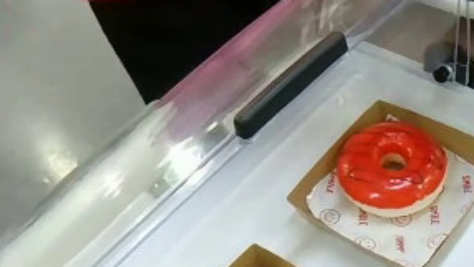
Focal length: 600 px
**Question:** width of the red donut near column 391, row 163? Write numbers in words.
**Answer:** ninety-two millimetres

**Question:** what is distance of the red donut near column 391, row 163 to the camera
Write numbers in words.
**Answer:** five hundred two millimetres

